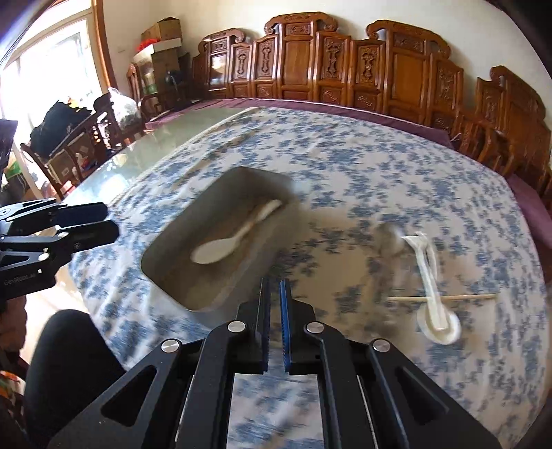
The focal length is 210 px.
Prompt: Give me the depth of the white spoon at (431, 283). Use cm. No need to be exact.
Response: 19

Prompt: The tray at (165, 276): more than 50 centimeters from the lens or not? Reply YES or NO.
Response: NO.

Prompt: Estimate depth: the spot at pixel (301, 391). Use cm. No need to be exact.
Response: 16

Prompt: the camera and the spot at pixel (434, 338) less than 30 centimeters apart? Reply YES or NO.
Response: YES.

Prompt: Any idea how far the white spoon at (431, 283) is from the tray at (165, 276)? Use cm. No need to be exact.
Response: 33

Prompt: The spot at pixel (325, 218) and the spot at pixel (105, 177): which of them is farther from the lens?
Response: spot at pixel (105, 177)

